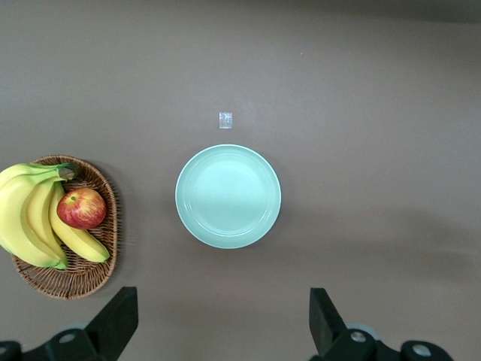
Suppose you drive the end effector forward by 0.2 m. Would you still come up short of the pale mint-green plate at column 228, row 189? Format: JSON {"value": true}
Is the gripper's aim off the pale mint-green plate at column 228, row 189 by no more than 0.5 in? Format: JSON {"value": false}
